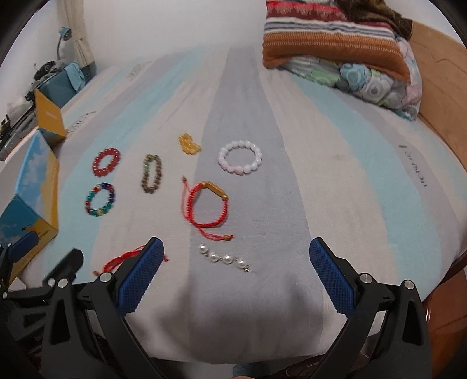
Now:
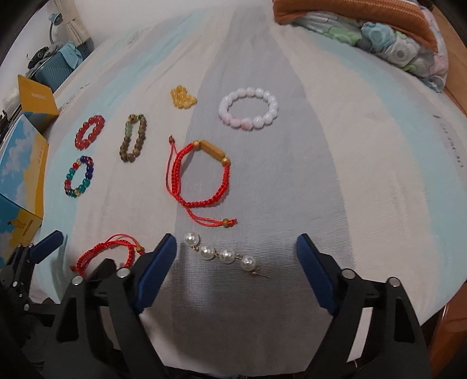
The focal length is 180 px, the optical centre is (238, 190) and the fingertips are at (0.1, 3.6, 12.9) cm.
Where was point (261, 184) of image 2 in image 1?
[250, 212]
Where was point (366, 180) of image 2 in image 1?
[326, 208]
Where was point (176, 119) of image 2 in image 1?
[185, 162]
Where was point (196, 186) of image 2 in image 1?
[204, 213]
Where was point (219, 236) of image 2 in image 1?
[221, 246]
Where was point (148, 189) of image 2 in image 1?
[168, 214]
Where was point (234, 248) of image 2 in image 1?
[232, 254]
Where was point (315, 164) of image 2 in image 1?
[288, 199]
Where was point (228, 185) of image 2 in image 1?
[227, 213]
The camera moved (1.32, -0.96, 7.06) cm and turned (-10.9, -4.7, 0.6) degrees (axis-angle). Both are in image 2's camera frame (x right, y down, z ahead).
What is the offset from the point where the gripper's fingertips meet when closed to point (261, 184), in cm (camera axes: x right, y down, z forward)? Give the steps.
In image 1: (250, 212)
Lens distortion: small
Without the rotation = (250, 212) rotated by (10.9, 4.7, -0.6) degrees = (265, 177)
Shift in y = 177 - 184 = -7 px, too small to triangulate
Depth by eye ≈ 14.9 cm
Right of the camera = (x - centre x) · depth / focal length = (261 - 238) · 14.9 / 180 = 1.9 cm
Down from the camera = (y - centre y) · depth / focal length = (184 - 190) · 14.9 / 180 = -0.5 cm
From the fingertips = (right, down, depth) - fingertips = (1.9, -0.5, 14.9) - (0.1, 3.6, 12.9) = (1.8, -4.1, 2.0) cm
Would closing now pinch that exact spot? no
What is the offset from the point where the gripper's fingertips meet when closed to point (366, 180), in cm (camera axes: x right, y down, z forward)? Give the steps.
In image 1: (326, 208)
Lens distortion: too large to triangulate
Depth by eye ≈ 14.4 cm
Right of the camera ≈ 12.6 cm
Down from the camera ≈ -1.0 cm
From the fingertips = (right, down, depth) - fingertips = (12.6, -1.0, 14.4) - (0.1, 3.6, 12.9) = (12.5, -4.6, 1.5) cm
Would closing now pinch that exact spot? no
